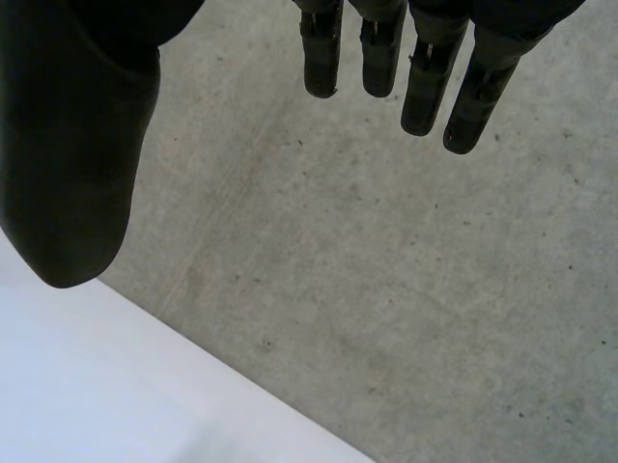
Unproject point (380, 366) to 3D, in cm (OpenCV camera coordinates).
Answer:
(13.3, 24.4, 67.2)

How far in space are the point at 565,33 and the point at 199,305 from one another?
78.7 cm

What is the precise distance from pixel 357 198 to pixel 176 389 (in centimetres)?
42.5

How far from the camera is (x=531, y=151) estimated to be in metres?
0.63

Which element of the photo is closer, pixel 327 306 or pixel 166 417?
pixel 166 417

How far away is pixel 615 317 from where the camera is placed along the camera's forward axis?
615 mm

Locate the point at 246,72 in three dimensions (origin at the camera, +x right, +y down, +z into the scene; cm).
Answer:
(-10.8, -28.7, 69.8)

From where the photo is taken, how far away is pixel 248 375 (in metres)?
0.71

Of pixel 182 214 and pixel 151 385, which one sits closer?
pixel 151 385

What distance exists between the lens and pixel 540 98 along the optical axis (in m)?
0.62

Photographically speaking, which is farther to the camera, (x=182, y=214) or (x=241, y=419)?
(x=182, y=214)

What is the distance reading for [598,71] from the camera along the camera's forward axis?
0.61 m

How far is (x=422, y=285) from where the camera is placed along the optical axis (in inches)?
25.98

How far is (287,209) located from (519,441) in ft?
1.85

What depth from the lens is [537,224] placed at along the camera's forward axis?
63.0cm

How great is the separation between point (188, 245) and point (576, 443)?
0.75 m

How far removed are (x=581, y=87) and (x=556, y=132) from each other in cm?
8.1

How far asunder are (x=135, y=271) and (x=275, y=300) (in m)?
0.28

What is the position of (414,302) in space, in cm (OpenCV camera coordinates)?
(19.0, 12.9, 66.2)

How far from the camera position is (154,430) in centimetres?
47.6

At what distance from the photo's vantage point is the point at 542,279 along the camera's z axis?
24.84 inches
